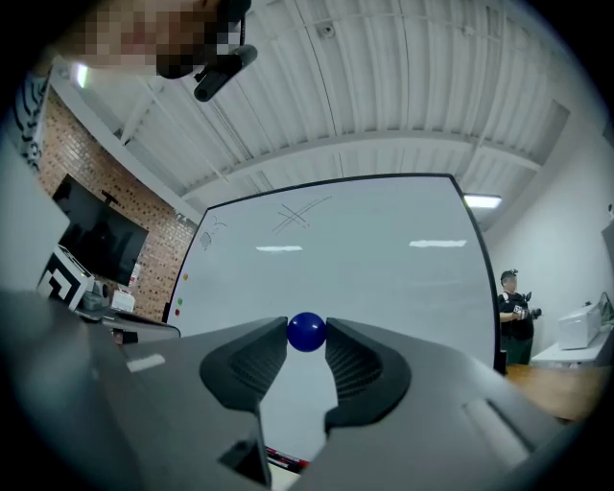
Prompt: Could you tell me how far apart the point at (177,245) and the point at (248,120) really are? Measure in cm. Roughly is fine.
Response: Approx. 299 centimeters

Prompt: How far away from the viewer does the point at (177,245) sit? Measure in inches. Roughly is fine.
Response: Approx. 103 inches

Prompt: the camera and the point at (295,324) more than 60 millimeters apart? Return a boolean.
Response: True

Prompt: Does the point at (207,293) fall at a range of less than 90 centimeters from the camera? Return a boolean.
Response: True

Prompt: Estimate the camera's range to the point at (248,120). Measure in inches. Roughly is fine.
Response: Approx. 55 inches

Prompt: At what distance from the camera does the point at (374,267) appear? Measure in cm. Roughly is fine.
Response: Approx. 33 centimeters

